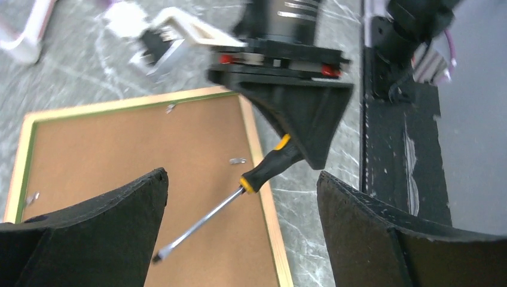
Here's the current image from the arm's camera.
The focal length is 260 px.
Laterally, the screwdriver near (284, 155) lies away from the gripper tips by three centimetres right.
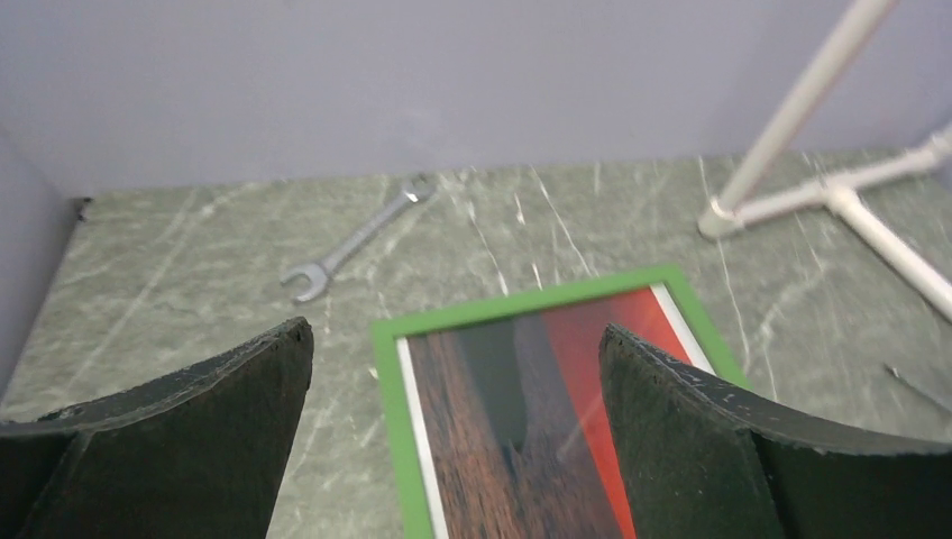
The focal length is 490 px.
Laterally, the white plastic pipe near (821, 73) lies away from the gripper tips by twenty-nine centimetres right.
